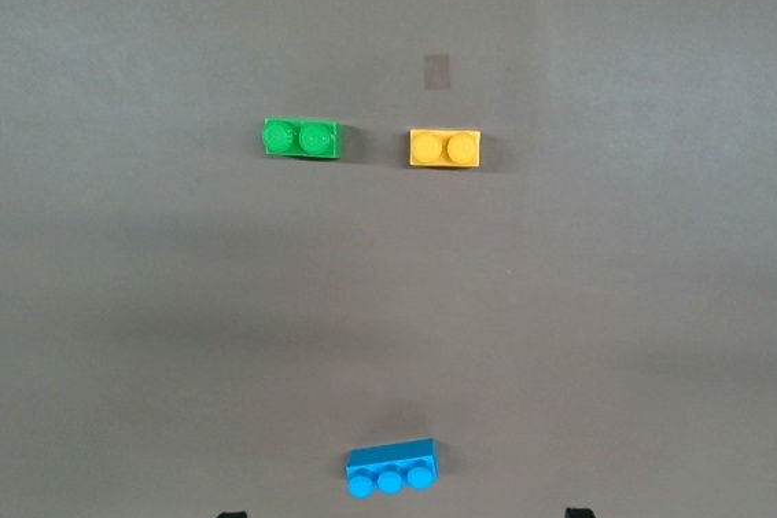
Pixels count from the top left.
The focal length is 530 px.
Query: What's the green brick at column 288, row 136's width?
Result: 1.3 inches
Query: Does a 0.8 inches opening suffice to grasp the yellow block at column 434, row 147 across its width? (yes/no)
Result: no
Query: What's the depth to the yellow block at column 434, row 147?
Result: 18.4 inches
